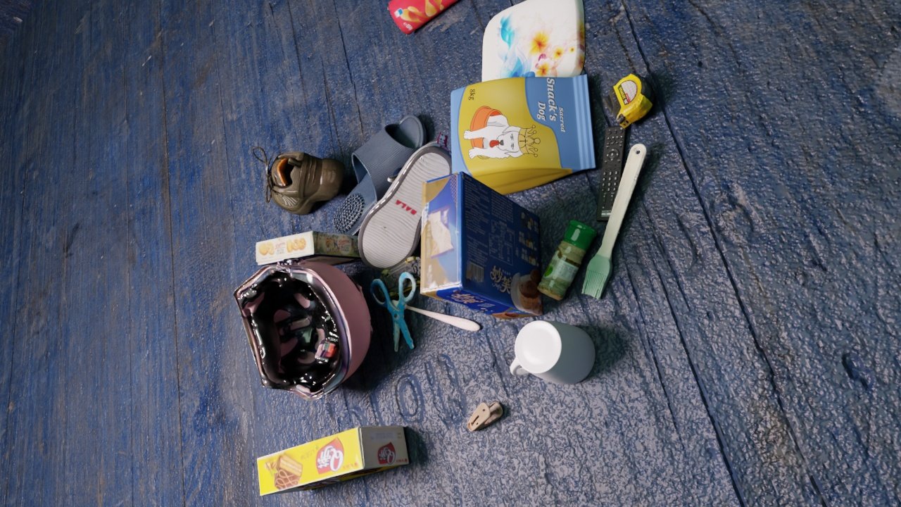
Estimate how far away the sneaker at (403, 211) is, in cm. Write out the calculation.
Opposite edges: (434, 141), (375, 268)
Real span across the view ~ 23.4 cm
Span in pixels = sqrt((434 - 375)**2 + (268 - 141)**2) = 140 px
Focal length ~ 650 px
Distance = focal length * real span / span in pixels = 650 * 23.4 / 140 = 108.6 cm
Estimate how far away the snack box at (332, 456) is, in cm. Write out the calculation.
Opposite edges: (258, 478), (406, 440)
Real span across the view ~ 24.1 cm
Span in pixels = sqrt((406 - 258)**2 + (478 - 440)**2) = 153 px
Distance = focal length * real span / span in pixels = 650 * 24.1 / 153 = 102.4 cm
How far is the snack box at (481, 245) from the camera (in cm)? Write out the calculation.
Opposite edges: (471, 176), (471, 309)
Real span across the view ~ 18.3 cm
Span in pixels = 309 - 176 = 133 px
Distance = focal length * real span / span in pixels = 650 * 18.3 / 133 = 89.4 cm
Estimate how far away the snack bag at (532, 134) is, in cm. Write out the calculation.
Opposite edges: (451, 134), (592, 134)
Real span across the view ~ 21.2 cm
Span in pixels = 592 - 451 = 141 px
Distance = focal length * real span / span in pixels = 650 * 21.2 / 141 = 97.7 cm
